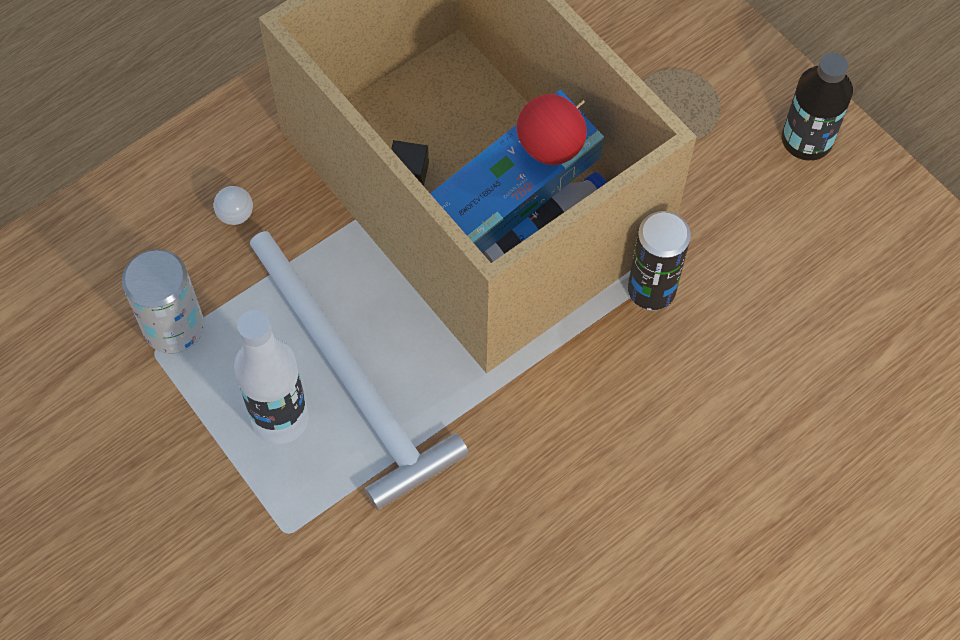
How far does the ball at <233, 205> lie from the point of view of this shot?
1.77 metres
How far is the ball at <233, 205> to the can at <163, 300>?
0.18 metres
So which is further, the bottle at <818, 108> or the surface at <28, 69>?
the surface at <28, 69>
The can at <163, 300> is how far from the camera?
1.63 metres
Estimate the distance from the camera to the hammer at <360, 387>.
1.70 metres
Based on this photo, what's the distance between the surface at <818, 309> and the hammer at <360, 387>?
0.50 metres
